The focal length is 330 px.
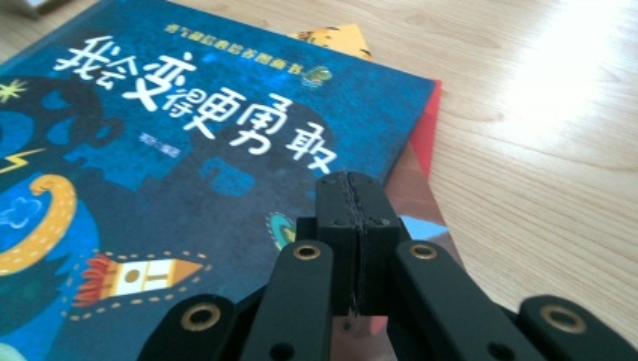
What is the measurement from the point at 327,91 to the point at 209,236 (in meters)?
0.085

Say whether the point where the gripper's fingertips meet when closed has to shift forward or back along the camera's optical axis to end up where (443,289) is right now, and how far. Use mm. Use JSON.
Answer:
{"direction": "back", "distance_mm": 54}

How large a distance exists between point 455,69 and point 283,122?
120 millimetres

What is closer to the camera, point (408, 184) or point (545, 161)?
point (408, 184)

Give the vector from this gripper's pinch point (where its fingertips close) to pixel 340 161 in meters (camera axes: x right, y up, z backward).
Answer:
(0.000, 0.014, -0.021)

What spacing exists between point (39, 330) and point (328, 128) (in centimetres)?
12.4

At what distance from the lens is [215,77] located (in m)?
0.164

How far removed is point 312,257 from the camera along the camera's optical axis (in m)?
0.067

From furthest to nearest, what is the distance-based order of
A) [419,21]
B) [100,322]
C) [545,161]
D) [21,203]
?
[419,21] > [545,161] > [21,203] > [100,322]

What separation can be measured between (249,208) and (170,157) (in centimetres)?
4.5

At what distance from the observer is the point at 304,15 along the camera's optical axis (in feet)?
0.783

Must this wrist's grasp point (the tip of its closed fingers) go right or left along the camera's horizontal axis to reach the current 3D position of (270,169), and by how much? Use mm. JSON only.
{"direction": "left", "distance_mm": 28}

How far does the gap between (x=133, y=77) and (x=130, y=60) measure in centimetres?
1.5

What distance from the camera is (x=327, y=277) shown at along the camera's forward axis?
0.061 metres

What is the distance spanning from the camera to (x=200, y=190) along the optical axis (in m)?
0.130

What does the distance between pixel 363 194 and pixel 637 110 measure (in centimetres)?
18.7

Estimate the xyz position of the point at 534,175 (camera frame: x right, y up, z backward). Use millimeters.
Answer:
(105, 2, -158)

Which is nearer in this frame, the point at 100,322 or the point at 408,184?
the point at 100,322

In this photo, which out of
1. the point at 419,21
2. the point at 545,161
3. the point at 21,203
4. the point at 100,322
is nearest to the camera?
the point at 100,322

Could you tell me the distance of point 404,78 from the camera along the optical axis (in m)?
0.157

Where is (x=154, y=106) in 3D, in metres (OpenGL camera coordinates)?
(-0.079, 0.036, -0.156)

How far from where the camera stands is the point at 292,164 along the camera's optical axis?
0.438ft

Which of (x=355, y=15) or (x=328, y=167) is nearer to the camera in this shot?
(x=328, y=167)

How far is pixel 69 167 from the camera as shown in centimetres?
13.9

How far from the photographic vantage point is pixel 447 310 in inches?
2.09

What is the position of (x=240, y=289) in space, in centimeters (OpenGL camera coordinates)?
(-2.6, -3.6, -10.8)

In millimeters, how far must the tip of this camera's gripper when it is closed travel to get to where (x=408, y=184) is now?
38
